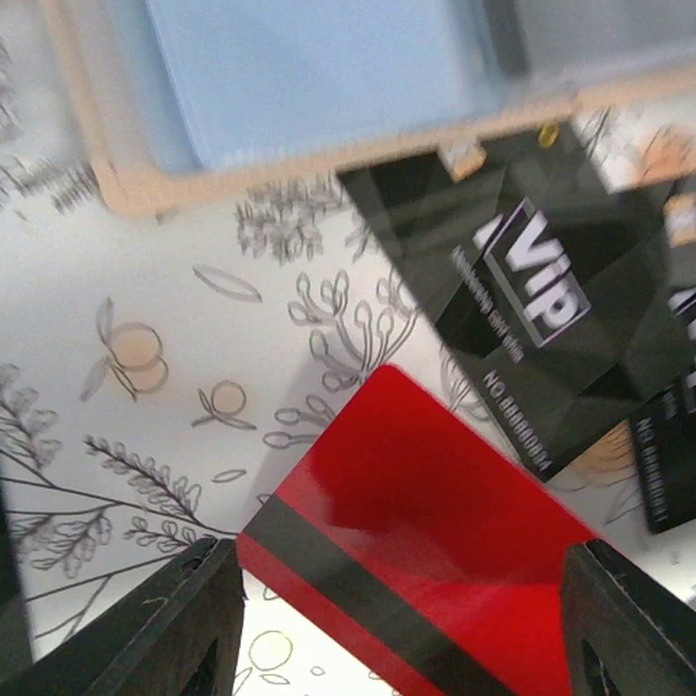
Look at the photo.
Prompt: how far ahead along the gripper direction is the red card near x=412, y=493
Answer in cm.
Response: Approximately 3.0 cm.

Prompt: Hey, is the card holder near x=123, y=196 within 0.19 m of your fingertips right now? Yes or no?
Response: yes

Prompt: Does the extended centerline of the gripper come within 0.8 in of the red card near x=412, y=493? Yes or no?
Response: yes

